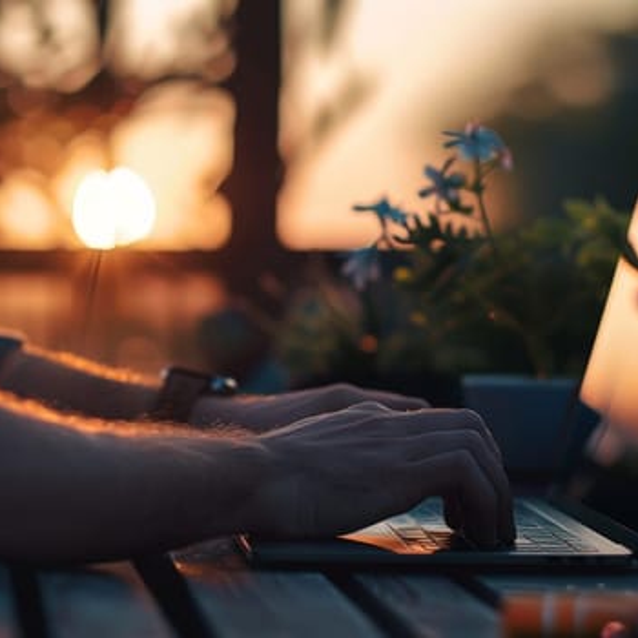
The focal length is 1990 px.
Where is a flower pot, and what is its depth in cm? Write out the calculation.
Location: (524, 420)
Endpoints: (494, 374), (555, 473)
Size in the image = √((555 − 494)² + (473 − 374)²) = 116 px
Physical size ≈ 7.5 cm
Depth = focal length × physical size / size in the image = 1990 × 7.5 / 116 = 128.7 cm
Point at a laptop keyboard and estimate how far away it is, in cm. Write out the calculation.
Location: (525, 542)
Endpoints: (392, 531), (593, 545)
Size in the image = √((593 − 392)² + (545 − 531)²) = 201 px
Physical size ≈ 10.0 cm
Depth = focal length × physical size / size in the image = 1990 × 10.0 / 201 = 99.0 cm
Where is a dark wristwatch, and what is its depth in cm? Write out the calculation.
Location: (186, 392)
Endpoints: (148, 412), (232, 378)
Size in the image = √((232 − 148)² + (412 − 378)²) = 91 px
Physical size ≈ 5.6 cm
Depth = focal length × physical size / size in the image = 1990 × 5.6 / 91 = 122.5 cm
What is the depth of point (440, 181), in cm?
127.8
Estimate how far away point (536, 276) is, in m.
1.348
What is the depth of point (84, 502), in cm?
85.4
